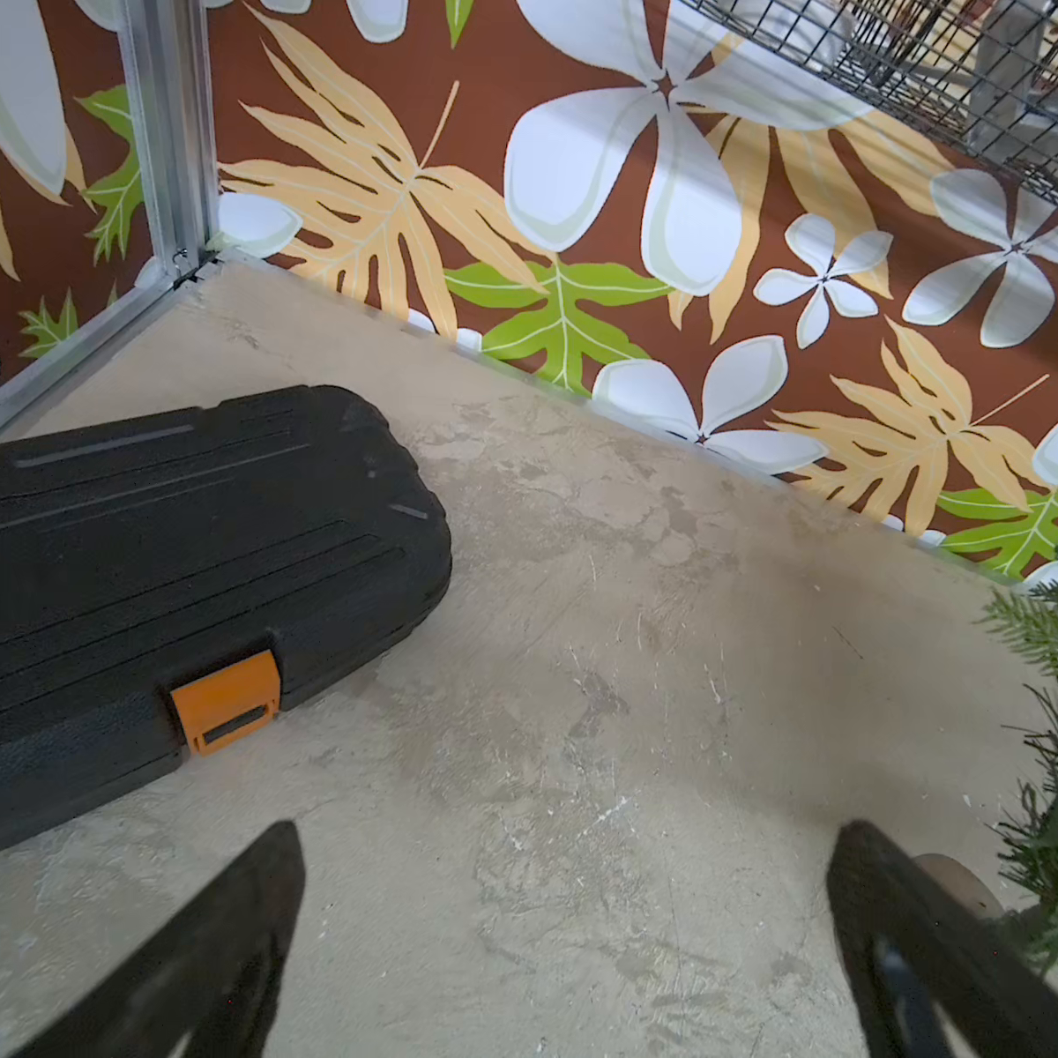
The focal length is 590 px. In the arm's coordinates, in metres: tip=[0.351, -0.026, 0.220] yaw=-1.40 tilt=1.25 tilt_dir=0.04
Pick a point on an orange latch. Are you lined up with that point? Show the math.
Orange latch: pixel (232, 699)
Going straight down, the gripper lands at: (386, 1015)
Offset right in the picture ≈ -0.087 m
Offset up in the picture ≈ 0.087 m
Picture right, in the arm's axes = (cos(yaw), sin(yaw)) = (cos(-1.40), sin(-1.40)) = (0.170, -0.985)
Picture up, in the arm's axes = (-sin(yaw), cos(yaw)) = (0.985, 0.170)
Move = offset right × picture right + offset up × picture up = -0.087 × (0.170, -0.985) + 0.087 × (0.985, 0.170) = (0.071, 0.100) m
Target = tip + move = (0.351, -0.026) + (0.071, 0.100) = (0.422, 0.074) m
Length of the move = √(0.071² + 0.100²) = 0.123 m
Lined up (within 0.02 m)? 0.123 ≥ 0.02, so no
